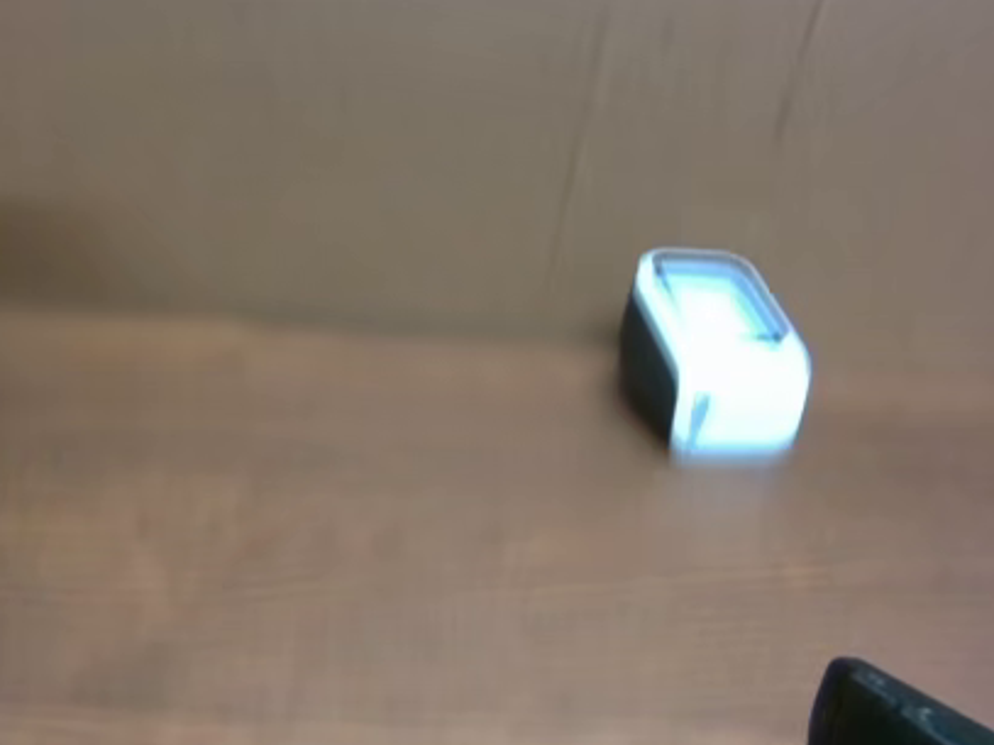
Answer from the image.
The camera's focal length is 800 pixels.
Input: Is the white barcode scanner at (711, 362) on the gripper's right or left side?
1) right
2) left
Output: 1
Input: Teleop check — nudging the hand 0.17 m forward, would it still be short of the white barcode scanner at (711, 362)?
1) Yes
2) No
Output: 1
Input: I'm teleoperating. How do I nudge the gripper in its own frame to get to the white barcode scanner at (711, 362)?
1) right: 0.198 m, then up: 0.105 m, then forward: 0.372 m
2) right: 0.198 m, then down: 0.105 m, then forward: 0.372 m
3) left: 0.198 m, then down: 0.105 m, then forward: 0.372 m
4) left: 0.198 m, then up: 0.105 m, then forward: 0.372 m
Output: 2
